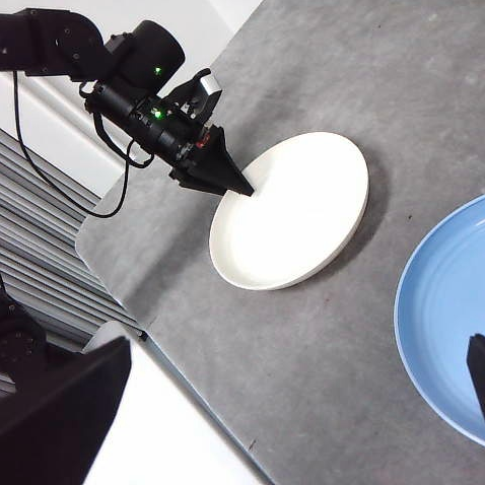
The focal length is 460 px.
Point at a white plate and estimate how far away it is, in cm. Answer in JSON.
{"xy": [274, 236], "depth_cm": 49.7}
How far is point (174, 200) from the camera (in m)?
0.66
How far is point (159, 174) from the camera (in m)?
0.72
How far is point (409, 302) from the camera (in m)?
0.36
